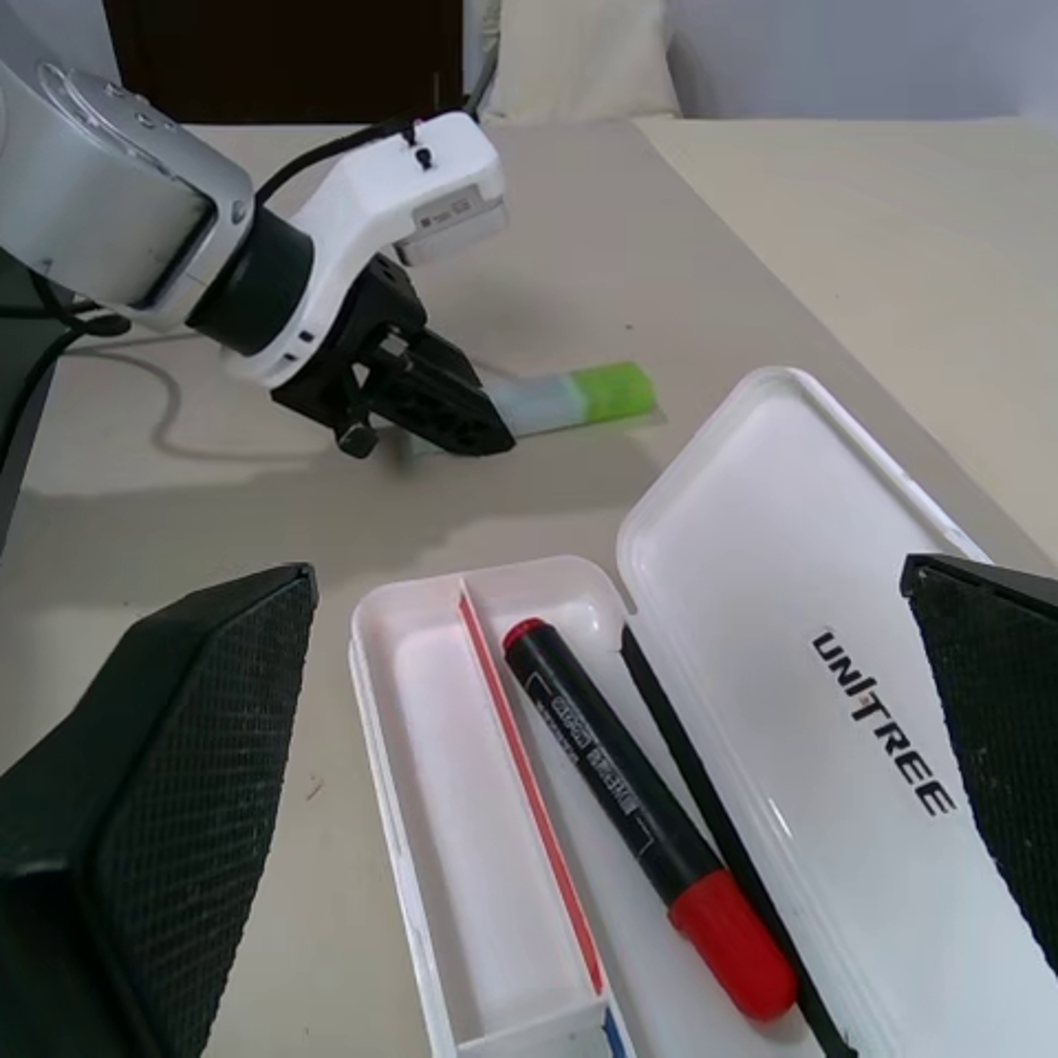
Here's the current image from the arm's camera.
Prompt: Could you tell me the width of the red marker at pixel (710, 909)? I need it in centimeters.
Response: I'd say 1.7 cm.

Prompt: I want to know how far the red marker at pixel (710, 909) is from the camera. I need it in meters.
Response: The red marker at pixel (710, 909) sits about 0.214 m away.

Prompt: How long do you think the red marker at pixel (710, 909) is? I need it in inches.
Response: Around 5.0 in, longest side.

